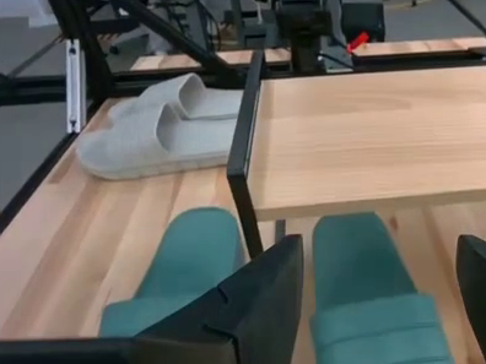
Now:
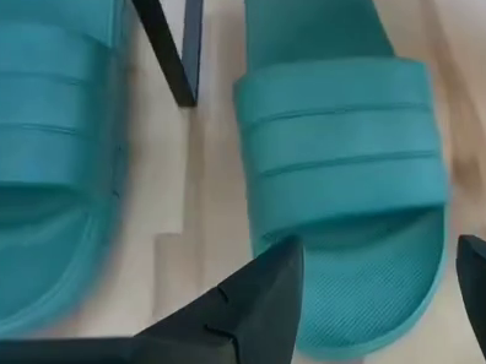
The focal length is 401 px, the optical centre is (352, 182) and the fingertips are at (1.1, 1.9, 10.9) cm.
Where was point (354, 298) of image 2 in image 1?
out of view
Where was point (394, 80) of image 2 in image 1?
[412, 309]
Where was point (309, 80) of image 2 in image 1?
[356, 314]
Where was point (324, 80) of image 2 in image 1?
[366, 313]
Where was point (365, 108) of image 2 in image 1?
[394, 330]
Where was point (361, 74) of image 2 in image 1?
[390, 307]
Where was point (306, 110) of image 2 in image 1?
[355, 335]
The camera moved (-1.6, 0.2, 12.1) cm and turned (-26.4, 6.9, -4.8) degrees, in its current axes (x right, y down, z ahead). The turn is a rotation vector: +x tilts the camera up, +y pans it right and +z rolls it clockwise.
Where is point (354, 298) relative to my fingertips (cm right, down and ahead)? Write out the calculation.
Match in image 1: out of view, so can't triangulate
Estimated depth ~ 18.7 cm
Right of the camera = (x - centre x) * depth / focal length = (354 - 352) * 18.7 / 401 = 0.1 cm
Down from the camera = (y - centre y) * depth / focal length = (298 - 182) * 18.7 / 401 = 5.4 cm
From the fingertips = (right, down, depth) - fingertips = (0.1, 5.4, 18.7) - (1.1, 1.9, 10.9) = (-1.0, 3.5, 7.8) cm
Between the fingers? no
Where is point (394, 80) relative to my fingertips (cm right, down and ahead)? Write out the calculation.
Match in image 1: (412, 309)
Lens distortion: small
Corrected for the turn = (412, 309) rotated by (26.4, -6.9, 4.8) degrees = (359, 122)
Parallax in y = 122 - 80 = 42 px
Pixels from centre = 122 - 182 = -60 px
Depth = (focal length * move down - pixels from centre * move ahead) / parallax = (401 * 0.2 - (-60) * 12.1) / 42 = (80.2 - (-726)) / 42 = 806.2 / 42 = 19.2 cm
Right of the camera = (x - centre x) * depth / focal length = (394 - 352) * 19.2 / 401 = 2.0 cm
Down from the camera = (y - centre y) * depth / focal length = (80 - 182) * 19.2 / 401 = -4.9 cm
From the fingertips = (right, down, depth) - fingertips = (2.0, -4.9, 19.2) - (1.1, 1.9, 10.9) = (0.9, -6.8, 8.3) cm
Between the fingers? no
